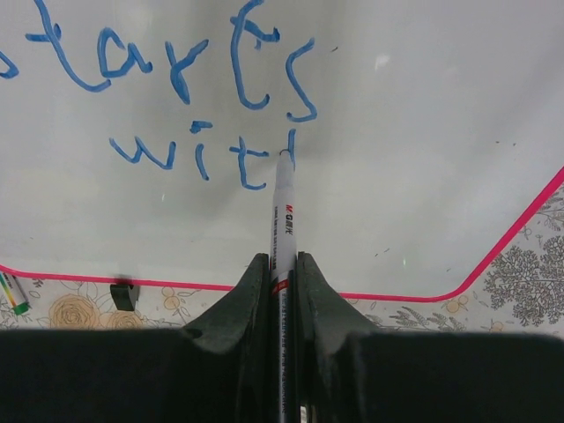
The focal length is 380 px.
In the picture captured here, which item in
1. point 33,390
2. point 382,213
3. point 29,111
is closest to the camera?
point 33,390

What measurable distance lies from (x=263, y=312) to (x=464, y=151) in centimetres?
14.0

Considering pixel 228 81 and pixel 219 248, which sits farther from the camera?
pixel 219 248

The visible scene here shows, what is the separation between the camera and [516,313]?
13.13 inches

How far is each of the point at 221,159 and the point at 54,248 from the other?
0.145m

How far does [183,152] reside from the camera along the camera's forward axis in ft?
0.623

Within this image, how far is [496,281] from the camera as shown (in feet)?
1.082

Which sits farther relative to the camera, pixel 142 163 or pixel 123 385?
pixel 142 163

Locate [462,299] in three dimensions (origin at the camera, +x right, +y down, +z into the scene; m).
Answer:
(0.158, 0.077, 0.329)

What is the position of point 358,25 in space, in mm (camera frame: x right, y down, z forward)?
(28, -69, 141)

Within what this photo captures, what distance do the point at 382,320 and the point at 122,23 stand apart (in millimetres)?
287

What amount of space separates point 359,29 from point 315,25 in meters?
0.017

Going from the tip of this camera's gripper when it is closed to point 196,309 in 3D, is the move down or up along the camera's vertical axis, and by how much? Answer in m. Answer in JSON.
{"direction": "down", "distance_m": 0.061}

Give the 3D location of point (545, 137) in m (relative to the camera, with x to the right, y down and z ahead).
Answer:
(0.124, -0.035, 0.177)

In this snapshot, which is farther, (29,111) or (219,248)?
(219,248)

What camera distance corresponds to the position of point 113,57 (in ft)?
0.502

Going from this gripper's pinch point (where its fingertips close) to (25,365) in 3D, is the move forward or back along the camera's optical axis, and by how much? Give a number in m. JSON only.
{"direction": "back", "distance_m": 0.117}

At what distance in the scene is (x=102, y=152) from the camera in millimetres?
191

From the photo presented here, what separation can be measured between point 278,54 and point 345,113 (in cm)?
4.0

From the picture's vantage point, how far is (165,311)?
12.36 inches

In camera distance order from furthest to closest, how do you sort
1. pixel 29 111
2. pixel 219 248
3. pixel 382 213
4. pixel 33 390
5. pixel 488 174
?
pixel 219 248 > pixel 382 213 > pixel 488 174 > pixel 29 111 > pixel 33 390

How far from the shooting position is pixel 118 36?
146 millimetres

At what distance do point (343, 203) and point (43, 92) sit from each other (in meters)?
0.154

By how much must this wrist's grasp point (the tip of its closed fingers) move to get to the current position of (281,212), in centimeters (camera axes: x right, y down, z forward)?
(-0.1, -2.0, 0.2)

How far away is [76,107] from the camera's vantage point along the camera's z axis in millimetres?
171

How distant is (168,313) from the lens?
1.031 ft

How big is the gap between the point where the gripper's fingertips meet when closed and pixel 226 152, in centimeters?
6.9
